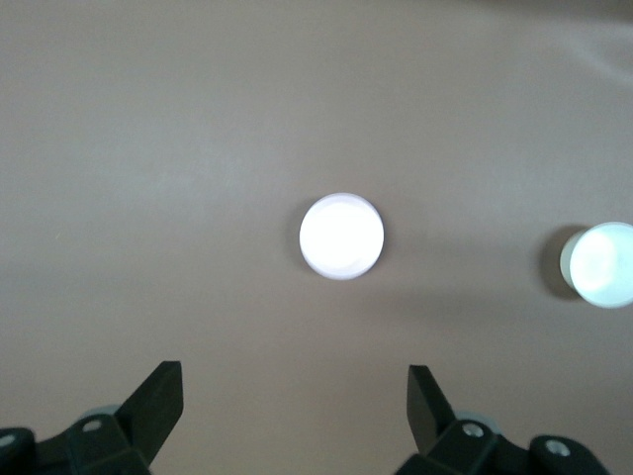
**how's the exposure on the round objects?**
very bright, looks overexposed

**the depth at the point at pixel (341,237)? Reply in plain English.**
Close to 22.8 in.

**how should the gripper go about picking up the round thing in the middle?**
center the open fingers over it and close gently on its sides so it doesn't slip or get squashed.

**Give me the range from the camera to the spot at (120,332). Reply in plain English.**
Depth: 24.0 in.

**What's the distance to the point at pixel (600,266) from the camera position? Reply in plain English.**
22.5 in.

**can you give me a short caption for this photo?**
two round, whitish objects on a plain greyish surface, with black gripper fingers at the bottom.

**how far apart the spot at (152,427) and the point at pixel (341,237)
Reply in plain English.**
Close to 18.5 in.

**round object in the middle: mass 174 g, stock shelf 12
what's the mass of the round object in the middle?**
174 g

